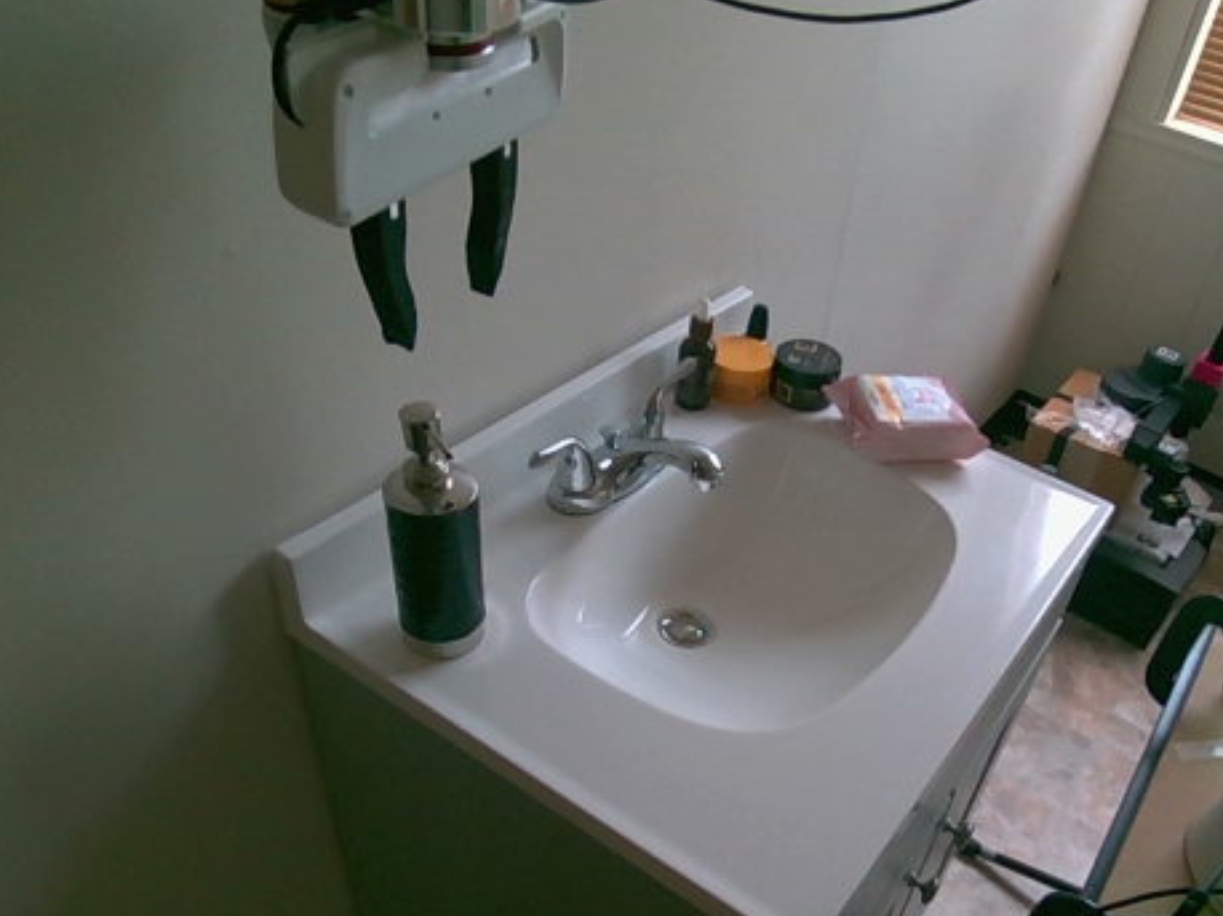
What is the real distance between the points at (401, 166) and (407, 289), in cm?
7.6
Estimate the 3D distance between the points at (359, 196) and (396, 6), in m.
0.087
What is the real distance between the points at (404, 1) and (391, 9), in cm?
0.8
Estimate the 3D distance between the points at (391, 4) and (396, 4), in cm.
0.3
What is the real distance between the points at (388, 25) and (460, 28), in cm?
3.3
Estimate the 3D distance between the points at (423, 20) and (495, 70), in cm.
8.0
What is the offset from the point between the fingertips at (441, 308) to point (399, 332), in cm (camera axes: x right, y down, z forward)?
-1.2, 2.6, -4.2
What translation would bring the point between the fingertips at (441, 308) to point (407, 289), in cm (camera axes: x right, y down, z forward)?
-0.3, 0.5, -5.7
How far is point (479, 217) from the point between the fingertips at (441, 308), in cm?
6.0
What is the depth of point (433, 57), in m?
0.516
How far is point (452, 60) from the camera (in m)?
0.520
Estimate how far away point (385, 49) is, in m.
0.490
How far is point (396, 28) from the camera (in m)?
0.497
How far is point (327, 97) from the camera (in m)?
0.473
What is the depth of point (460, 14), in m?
0.496
